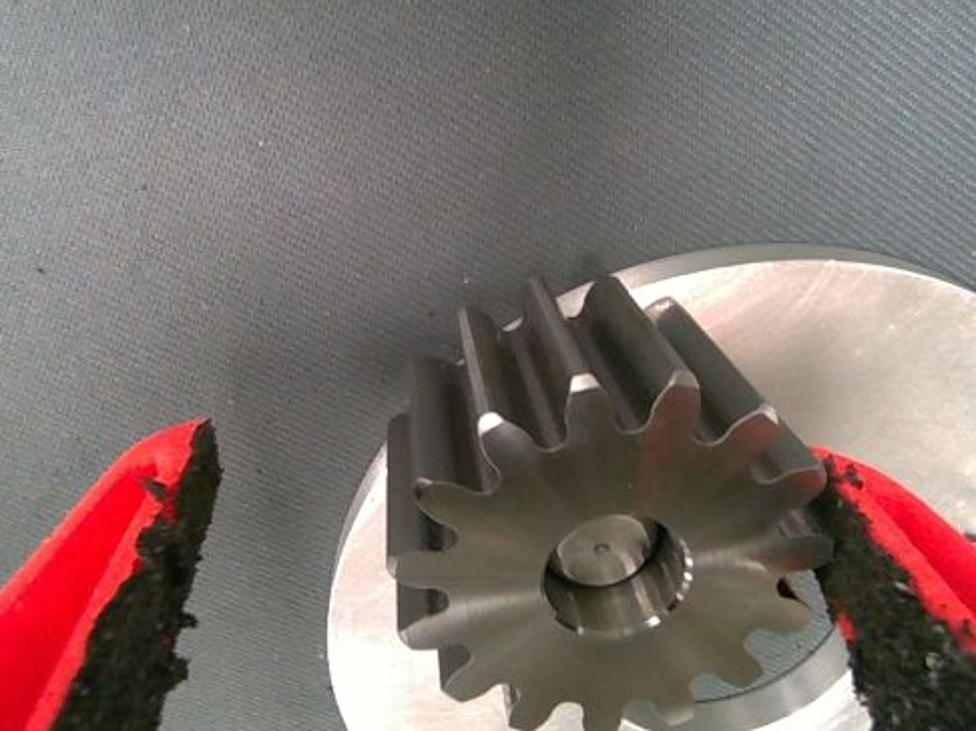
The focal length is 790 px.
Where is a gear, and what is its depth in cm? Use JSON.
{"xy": [601, 493], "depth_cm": 7.9}
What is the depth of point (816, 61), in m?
0.111
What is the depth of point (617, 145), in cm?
11.3
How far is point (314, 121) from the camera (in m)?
0.108
